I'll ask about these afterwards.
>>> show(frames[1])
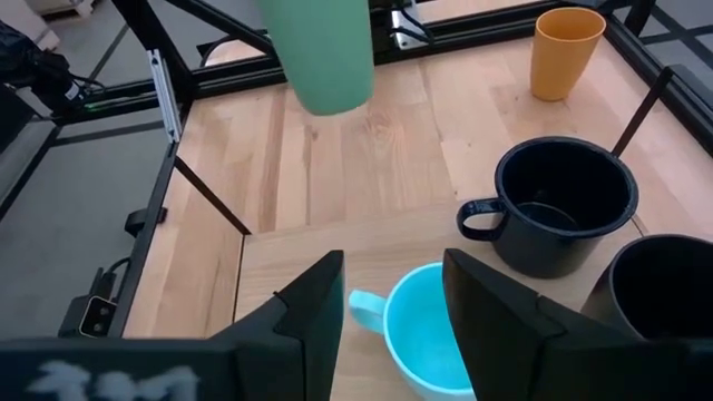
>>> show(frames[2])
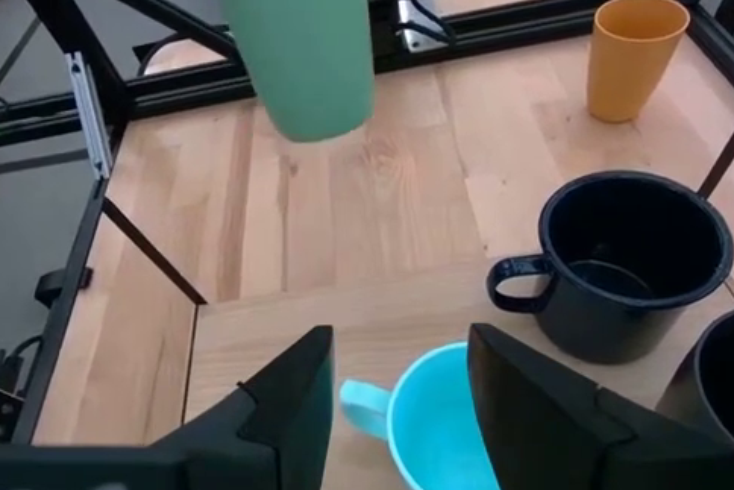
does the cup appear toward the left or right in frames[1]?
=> Right.
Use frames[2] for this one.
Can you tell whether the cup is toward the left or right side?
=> Right.
